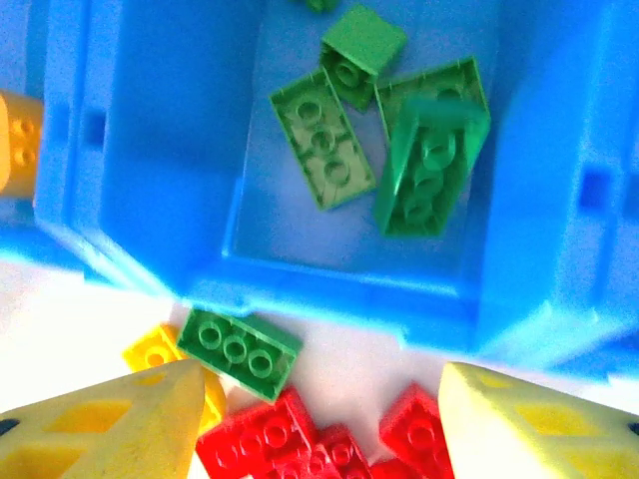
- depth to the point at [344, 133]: 20 cm
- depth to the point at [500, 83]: 18 cm
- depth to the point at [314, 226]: 22 cm
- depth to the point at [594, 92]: 10 cm
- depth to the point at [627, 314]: 10 cm
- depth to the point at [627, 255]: 10 cm
